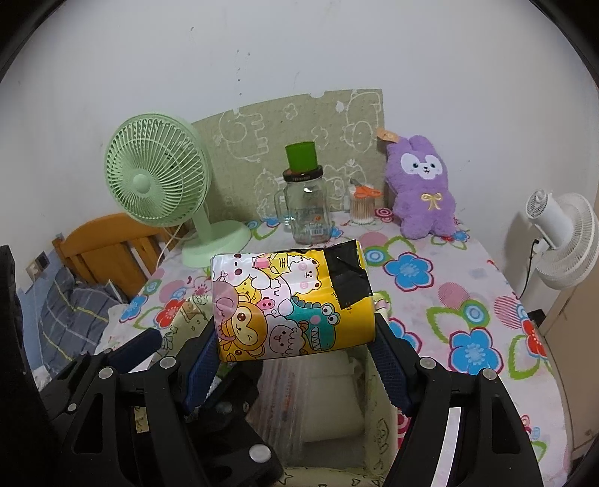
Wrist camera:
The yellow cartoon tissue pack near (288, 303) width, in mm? Looks like 48 mm.
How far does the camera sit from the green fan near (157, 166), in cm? Its depth is about 28.6 cm.
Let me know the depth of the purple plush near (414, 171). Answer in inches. 14.8 in from the camera.
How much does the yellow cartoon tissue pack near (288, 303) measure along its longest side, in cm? Somewhere around 7.2 cm.
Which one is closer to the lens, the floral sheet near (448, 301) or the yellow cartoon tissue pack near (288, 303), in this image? The yellow cartoon tissue pack, by the look of it.
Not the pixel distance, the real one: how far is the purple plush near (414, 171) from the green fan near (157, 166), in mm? My estimate is 447 mm.
